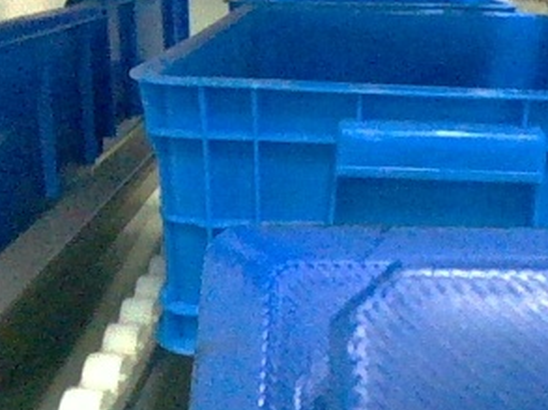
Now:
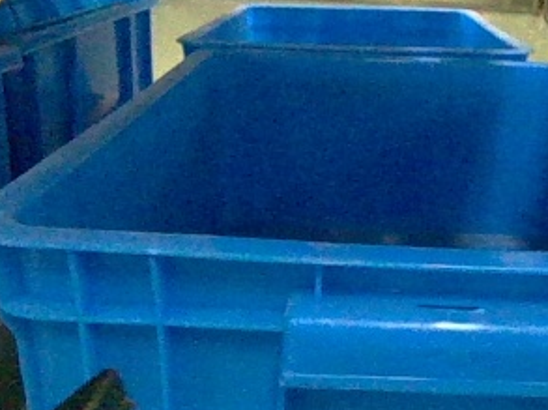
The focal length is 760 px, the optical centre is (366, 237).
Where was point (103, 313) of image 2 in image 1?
[219, 133]
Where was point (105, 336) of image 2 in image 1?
[218, 152]
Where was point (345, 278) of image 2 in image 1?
[376, 109]
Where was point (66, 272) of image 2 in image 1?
[195, 105]
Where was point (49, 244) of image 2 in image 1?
[188, 82]
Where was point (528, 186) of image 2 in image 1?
hidden
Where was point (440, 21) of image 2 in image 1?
out of view
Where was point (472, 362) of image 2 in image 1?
[458, 157]
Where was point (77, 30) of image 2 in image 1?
out of view
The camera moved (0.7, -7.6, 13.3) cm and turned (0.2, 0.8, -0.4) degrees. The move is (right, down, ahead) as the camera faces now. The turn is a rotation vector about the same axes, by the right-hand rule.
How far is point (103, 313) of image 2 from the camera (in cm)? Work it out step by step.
In image 1: (219, 133)
Lens distortion: small
With the camera's turn undone = (219, 133) rotated by (-0.2, -0.8, 0.4) degrees = (209, 134)
Disparity in y = 134 - 313 = -179 px
Pixels from centre = 134 - 237 = -103 px
Depth = (focal length * move down - pixels from centre * move ahead) / disparity = (760 * (-7.6) - (-103) * 13.3) / (-179) = (-5776 - (-1369.9)) / (-179) = -4406.1 / (-179) = 24.6 cm
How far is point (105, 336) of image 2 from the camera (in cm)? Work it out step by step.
In image 1: (218, 152)
Lens distortion: small
With the camera's turn undone = (218, 152) rotated by (-0.2, -0.8, 0.4) degrees = (208, 153)
Disparity in y = 153 - 336 = -183 px
Pixels from centre = 153 - 237 = -84 px
Depth = (focal length * move down - pixels from centre * move ahead) / disparity = (760 * (-7.6) - (-84) * 13.3) / (-183) = (-5776 - (-1117.2)) / (-183) = -4658.8 / (-183) = 25.5 cm
